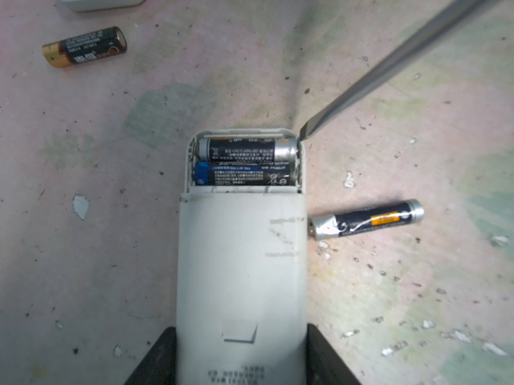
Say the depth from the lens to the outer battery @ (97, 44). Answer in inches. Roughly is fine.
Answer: 4 inches from the camera.
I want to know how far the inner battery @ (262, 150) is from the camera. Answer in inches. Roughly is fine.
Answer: Depth: 4 inches.
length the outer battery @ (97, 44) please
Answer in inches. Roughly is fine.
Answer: Roughly 2 inches at its longest.
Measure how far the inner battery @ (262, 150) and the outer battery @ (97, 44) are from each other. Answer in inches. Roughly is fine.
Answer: Approximately 4 inches.
